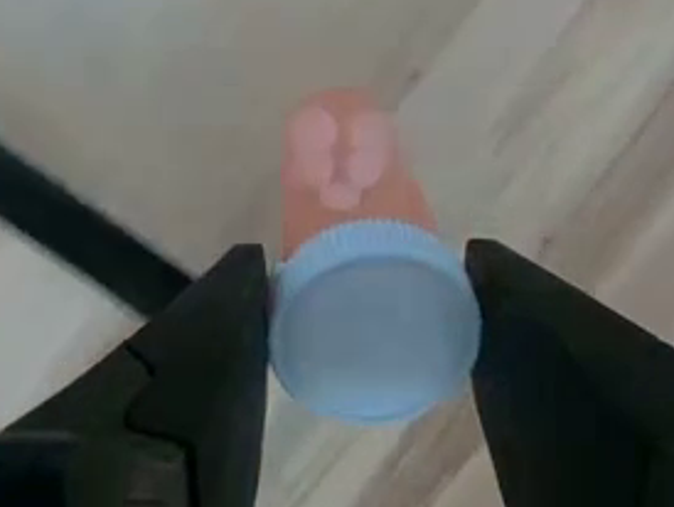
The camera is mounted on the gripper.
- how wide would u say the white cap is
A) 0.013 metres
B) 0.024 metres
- B
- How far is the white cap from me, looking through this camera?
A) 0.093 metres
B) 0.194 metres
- A
